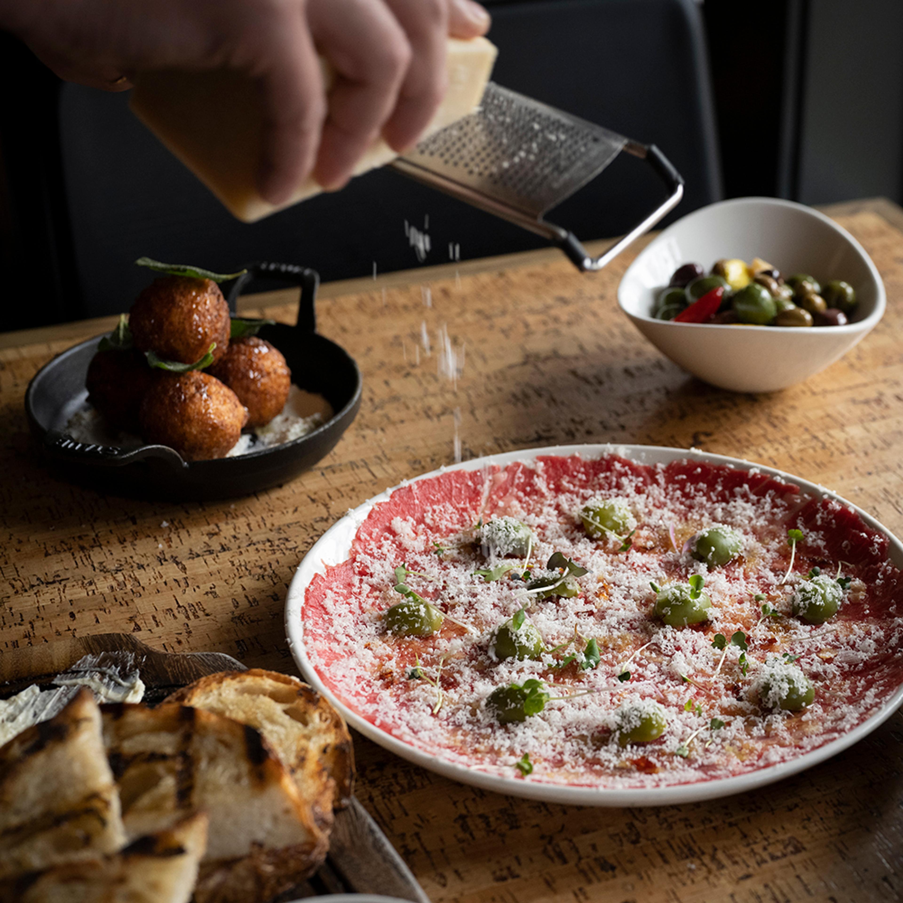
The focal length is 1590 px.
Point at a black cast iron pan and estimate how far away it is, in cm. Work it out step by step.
Position in the image: (163, 461)
Opposite edges: (47, 455), (358, 371)
Size in the image = √((358 - 47)² + (455 - 371)²) = 322 px
Actual size ≈ 14.1 cm
Depth = focal length · actual size / size in the image = 1590 · 14.1 / 322 = 69.6 cm
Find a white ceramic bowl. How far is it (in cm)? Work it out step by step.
Position in the image: (782, 250)
Opposite edges: (618, 297), (883, 286)
Size in the image = √((883 - 618)² + (297 - 286)²) = 265 px
Actual size ≈ 13.4 cm
Depth = focal length · actual size / size in the image = 1590 · 13.4 / 265 = 80.4 cm
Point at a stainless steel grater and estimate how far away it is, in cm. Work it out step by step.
Position in the image: (529, 165)
Opposite edges: (399, 157), (681, 195)
Size in the image = √((681 - 399)² + (195 - 157)²) = 285 px
Actual size ≈ 12.0 cm
Depth = focal length · actual size / size in the image = 1590 · 12.0 / 285 = 66.9 cm
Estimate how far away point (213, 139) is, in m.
0.540
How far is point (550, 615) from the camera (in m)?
0.608
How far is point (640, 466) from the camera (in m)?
0.687
